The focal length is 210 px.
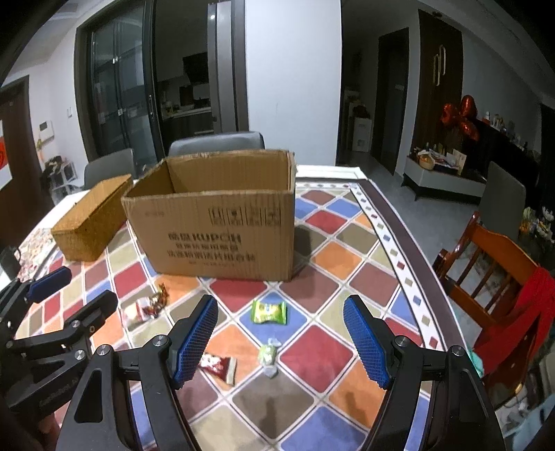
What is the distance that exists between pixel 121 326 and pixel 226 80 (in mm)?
1531

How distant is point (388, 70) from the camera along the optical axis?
6.862ft

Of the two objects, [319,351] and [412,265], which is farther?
[412,265]

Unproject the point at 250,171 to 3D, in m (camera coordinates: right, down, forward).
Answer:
(-0.051, -0.114, 0.346)

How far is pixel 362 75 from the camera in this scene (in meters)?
2.673

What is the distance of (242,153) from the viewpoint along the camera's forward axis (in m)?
0.327

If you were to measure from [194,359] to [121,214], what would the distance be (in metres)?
0.526

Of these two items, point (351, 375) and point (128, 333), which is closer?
point (351, 375)

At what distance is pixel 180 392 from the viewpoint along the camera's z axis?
7.11 inches

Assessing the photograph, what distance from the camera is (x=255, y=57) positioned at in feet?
3.103

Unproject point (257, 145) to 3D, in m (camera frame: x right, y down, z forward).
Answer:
(-0.080, -0.320, 0.682)

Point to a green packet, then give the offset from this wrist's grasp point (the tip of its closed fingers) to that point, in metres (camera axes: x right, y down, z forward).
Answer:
(269, 311), offset (-0.016, 0.056, 0.133)

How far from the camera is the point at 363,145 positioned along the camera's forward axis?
3124 millimetres

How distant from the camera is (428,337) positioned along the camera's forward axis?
221 millimetres

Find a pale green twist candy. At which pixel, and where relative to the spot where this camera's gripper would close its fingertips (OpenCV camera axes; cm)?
(269, 356), offset (-1.4, 9.6, 8.7)

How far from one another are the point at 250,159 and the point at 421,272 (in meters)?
0.350

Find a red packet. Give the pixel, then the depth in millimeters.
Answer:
(219,366), 198 millimeters

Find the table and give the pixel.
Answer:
(350, 222)

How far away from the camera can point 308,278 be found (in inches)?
12.50

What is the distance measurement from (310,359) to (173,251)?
0.232 m
